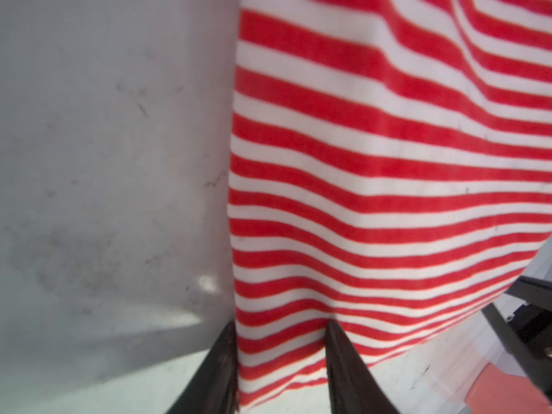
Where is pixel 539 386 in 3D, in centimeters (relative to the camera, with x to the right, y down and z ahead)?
(18.8, 11.9, 15.9)

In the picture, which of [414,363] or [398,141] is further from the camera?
[414,363]

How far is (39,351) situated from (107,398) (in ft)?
0.096

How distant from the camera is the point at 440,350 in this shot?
252 mm

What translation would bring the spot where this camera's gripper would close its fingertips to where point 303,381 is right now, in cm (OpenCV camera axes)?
(1.0, 2.5, 1.3)

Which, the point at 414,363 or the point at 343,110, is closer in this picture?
the point at 343,110

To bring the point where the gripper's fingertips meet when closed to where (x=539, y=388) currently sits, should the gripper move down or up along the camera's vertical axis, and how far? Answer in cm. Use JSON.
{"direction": "down", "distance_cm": 7.2}

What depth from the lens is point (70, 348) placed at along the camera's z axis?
71 millimetres

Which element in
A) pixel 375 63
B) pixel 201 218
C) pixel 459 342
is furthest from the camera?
pixel 459 342

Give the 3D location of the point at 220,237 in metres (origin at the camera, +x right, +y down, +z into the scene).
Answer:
(-0.019, 0.010, 0.082)

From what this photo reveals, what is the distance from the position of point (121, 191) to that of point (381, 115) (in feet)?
0.227

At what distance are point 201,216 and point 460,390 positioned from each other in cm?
55.4

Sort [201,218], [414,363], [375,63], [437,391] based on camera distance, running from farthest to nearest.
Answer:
[437,391], [414,363], [201,218], [375,63]

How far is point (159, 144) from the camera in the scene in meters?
0.062

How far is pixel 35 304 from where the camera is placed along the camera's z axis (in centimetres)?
6.3

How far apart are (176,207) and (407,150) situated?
0.069 meters

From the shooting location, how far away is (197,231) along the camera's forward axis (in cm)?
7.7

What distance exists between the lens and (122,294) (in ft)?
0.240

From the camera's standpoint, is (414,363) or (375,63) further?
(414,363)

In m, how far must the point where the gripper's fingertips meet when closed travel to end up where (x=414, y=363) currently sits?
0.206

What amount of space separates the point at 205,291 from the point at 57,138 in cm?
5.9

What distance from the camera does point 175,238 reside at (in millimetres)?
74

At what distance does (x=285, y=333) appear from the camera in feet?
0.294

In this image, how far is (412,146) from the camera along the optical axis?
64 mm

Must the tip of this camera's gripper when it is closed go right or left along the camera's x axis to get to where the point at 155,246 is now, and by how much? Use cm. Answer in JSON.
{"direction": "left", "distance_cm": 4.0}

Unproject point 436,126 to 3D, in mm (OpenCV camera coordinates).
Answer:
(46, -21, 64)

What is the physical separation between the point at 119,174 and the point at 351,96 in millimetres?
61
